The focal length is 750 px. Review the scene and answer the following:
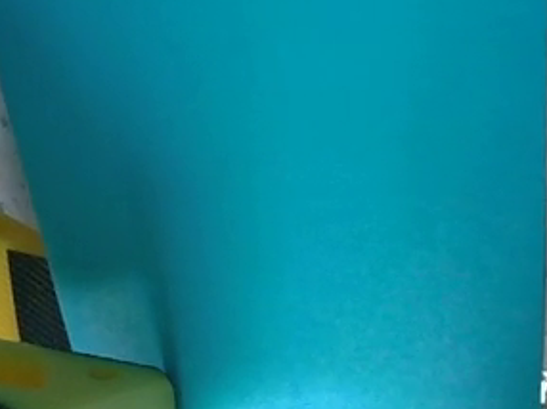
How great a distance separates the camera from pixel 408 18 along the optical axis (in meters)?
0.089

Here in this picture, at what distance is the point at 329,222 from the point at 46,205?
79mm

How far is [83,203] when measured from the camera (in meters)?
0.152

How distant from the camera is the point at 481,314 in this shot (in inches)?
3.54

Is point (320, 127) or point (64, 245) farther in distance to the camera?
point (64, 245)

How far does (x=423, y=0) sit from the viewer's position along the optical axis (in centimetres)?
8.6

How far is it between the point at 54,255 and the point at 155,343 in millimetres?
35

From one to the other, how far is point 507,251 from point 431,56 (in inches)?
0.95

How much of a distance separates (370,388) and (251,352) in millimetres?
25

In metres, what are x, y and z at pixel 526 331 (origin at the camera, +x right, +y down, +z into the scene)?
(0.030, 0.015, 0.086)

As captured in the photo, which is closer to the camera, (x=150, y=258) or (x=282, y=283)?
(x=282, y=283)

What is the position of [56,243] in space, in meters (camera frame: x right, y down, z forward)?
(-0.045, 0.009, 0.165)

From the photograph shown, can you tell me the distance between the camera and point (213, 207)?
123mm

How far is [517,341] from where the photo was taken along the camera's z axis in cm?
8.7

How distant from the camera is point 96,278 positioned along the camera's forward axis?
0.155 m

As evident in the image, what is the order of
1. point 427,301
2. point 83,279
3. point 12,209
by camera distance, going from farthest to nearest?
point 12,209
point 83,279
point 427,301

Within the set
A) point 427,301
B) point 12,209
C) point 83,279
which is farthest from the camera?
point 12,209

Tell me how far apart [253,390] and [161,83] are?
52 millimetres

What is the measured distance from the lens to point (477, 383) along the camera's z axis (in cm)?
9.3

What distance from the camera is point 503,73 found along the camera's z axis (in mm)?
81

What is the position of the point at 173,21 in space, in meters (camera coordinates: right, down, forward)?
(-0.014, -0.027, 0.120)

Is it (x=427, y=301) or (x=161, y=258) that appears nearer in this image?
(x=427, y=301)
